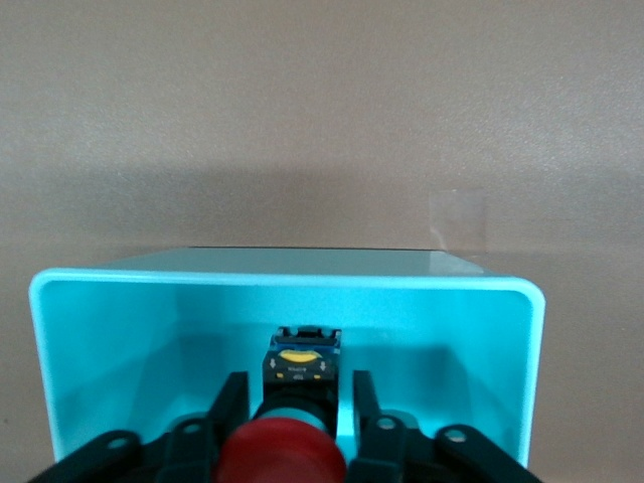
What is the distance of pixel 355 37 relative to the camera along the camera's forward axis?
165 millimetres

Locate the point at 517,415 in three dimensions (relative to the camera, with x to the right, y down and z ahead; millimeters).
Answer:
(56, 50, 113)

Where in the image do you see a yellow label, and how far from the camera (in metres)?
(296, 357), 0.149 metres

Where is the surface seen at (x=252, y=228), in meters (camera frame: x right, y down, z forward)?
(-0.034, -0.008, 0.184)

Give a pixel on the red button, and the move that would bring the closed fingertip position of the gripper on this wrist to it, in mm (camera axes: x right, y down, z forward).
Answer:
[282, 455], offset (-2, -4, -57)

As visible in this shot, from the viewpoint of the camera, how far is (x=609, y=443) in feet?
0.623

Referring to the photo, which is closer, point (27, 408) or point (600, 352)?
point (600, 352)

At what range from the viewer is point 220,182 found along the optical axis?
18.1 centimetres

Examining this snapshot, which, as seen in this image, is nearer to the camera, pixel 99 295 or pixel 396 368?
pixel 99 295

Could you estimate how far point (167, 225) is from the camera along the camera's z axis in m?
0.187

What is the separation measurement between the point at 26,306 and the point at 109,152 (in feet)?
0.308

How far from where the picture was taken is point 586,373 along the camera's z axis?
0.604 ft

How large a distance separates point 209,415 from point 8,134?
167mm

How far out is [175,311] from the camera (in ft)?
0.628

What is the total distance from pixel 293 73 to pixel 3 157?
14.6 cm

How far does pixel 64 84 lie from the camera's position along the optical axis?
0.178m

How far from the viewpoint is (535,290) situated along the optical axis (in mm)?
108

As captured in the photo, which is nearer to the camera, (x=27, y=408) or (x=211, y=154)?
(x=211, y=154)
